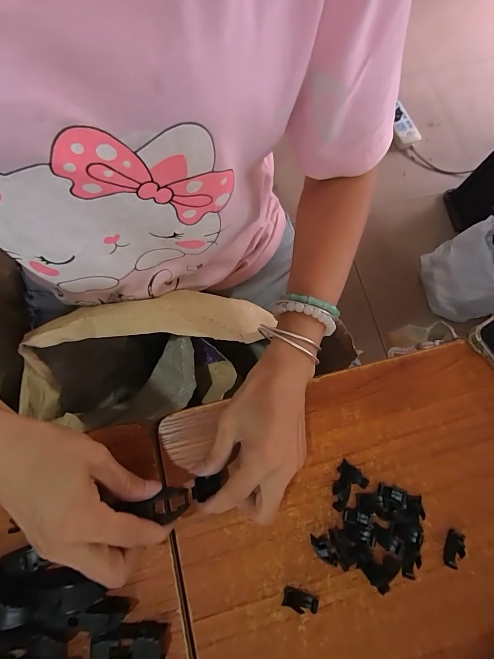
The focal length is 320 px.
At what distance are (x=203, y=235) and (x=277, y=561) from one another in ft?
0.880

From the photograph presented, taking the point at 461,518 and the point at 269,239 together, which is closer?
the point at 461,518

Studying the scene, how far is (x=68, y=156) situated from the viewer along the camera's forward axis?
15.6 centimetres

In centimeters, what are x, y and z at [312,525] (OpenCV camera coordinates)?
(5.5, 16.4, 26.8)

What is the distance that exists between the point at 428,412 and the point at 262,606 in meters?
0.212

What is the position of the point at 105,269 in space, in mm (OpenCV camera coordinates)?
(-117, -49, 264)

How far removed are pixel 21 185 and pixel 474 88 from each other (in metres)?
1.718

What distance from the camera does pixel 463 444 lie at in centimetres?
28.5

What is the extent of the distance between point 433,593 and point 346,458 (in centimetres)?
11.9

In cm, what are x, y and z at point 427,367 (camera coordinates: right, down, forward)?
(17.1, 3.6, 30.4)

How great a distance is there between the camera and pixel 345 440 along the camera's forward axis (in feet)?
0.935

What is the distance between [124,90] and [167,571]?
0.316 metres

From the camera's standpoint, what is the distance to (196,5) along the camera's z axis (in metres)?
0.122

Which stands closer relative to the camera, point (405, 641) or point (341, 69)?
point (341, 69)

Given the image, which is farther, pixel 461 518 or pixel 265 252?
pixel 265 252

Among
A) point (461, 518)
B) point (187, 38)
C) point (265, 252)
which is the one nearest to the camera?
point (187, 38)

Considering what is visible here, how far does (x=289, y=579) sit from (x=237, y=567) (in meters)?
0.042

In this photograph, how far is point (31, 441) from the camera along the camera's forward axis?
19.2 centimetres

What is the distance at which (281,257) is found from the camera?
1.454 ft

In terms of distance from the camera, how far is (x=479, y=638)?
0.829ft

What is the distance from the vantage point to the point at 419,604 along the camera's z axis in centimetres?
25.4

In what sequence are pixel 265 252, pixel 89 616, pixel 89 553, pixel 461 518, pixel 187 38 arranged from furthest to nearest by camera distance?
pixel 265 252 → pixel 461 518 → pixel 89 616 → pixel 89 553 → pixel 187 38

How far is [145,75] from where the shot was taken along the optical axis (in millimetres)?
130
